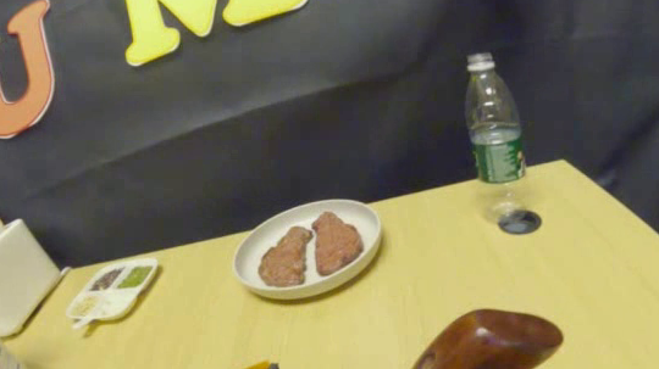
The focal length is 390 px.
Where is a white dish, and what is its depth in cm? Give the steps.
Location: (355, 212)
Edges: (236, 274), (379, 226)
Size in pixels = √((379 - 236)² + (274 - 226)²) = 151 px
Real size ≈ 20.2 cm
Depth = focal length × real size / size in pixels = 390 × 20.2 / 151 = 52.2 cm
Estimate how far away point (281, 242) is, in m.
0.541
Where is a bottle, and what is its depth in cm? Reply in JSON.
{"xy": [491, 106], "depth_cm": 39.8}
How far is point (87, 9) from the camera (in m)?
0.531
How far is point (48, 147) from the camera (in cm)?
62.4
